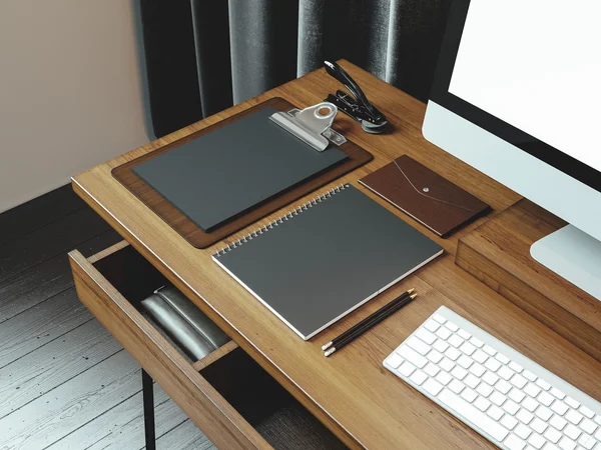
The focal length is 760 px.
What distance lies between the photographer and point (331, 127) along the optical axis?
1221 mm

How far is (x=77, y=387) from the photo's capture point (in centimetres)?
162

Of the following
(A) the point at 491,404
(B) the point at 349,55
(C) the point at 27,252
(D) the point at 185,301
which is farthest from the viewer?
(C) the point at 27,252

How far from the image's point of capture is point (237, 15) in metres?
1.75

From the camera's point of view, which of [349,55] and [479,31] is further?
[349,55]

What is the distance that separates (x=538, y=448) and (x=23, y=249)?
1486 millimetres

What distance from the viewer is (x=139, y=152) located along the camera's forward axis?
1180 millimetres

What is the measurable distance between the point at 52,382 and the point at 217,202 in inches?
30.7

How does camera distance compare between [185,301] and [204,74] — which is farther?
[204,74]

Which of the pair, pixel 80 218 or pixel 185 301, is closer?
pixel 185 301

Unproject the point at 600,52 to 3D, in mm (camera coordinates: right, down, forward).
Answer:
(319, -184, 809)

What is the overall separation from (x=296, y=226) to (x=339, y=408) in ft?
0.97

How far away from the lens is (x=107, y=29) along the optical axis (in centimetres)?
198

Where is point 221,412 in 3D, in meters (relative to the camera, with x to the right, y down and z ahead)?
(-0.09, 0.22, 0.88)

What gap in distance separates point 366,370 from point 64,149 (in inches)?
56.9

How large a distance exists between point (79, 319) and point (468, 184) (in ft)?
3.35

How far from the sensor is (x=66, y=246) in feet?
6.35

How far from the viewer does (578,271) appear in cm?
93

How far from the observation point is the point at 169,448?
4.98ft

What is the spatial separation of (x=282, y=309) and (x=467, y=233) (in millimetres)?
279

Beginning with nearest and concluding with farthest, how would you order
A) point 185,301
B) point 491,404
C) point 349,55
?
point 491,404 → point 185,301 → point 349,55

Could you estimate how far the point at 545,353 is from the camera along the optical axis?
0.90 m

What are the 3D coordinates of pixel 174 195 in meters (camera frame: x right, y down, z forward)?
(-0.18, -0.04, 1.09)
